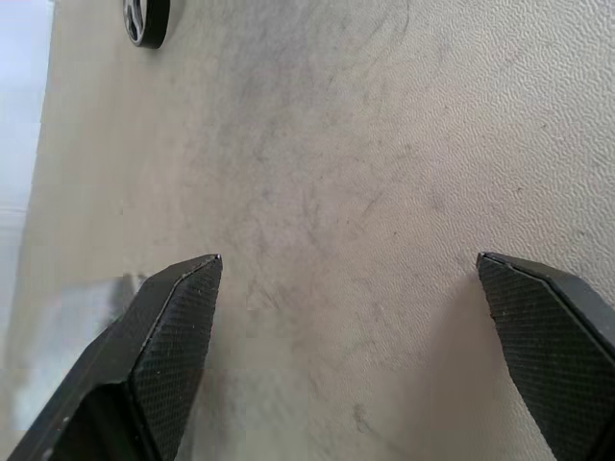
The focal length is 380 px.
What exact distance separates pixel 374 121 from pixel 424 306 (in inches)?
2.45

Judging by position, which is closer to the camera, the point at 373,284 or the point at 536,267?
the point at 536,267

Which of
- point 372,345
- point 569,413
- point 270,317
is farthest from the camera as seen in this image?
point 270,317

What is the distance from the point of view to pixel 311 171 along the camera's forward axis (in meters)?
0.14

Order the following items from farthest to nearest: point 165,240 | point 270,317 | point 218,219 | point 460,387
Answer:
point 165,240
point 218,219
point 270,317
point 460,387

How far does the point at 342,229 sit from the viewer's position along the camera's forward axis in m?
0.13

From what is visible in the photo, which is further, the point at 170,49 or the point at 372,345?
the point at 170,49

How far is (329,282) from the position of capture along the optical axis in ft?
0.44

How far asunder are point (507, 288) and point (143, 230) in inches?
8.85

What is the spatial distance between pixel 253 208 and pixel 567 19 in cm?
12.5

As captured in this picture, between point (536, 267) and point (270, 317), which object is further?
point (270, 317)

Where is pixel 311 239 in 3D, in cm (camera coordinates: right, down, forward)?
(0.1, 0.3, 14.2)

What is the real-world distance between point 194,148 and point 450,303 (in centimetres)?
16.5

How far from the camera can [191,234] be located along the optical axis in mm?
205

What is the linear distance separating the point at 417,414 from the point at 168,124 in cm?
21.9

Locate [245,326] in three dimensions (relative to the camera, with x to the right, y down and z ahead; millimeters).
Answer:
(-28, 41, 167)

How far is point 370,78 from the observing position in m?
0.13

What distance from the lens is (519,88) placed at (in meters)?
0.09

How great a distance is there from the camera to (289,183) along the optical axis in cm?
15.4

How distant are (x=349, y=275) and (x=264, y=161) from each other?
6.8 centimetres

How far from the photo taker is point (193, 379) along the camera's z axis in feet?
0.27

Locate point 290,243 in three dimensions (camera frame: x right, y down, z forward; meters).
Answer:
(-0.007, 0.004, 0.150)

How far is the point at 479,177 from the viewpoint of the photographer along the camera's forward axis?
0.326 feet
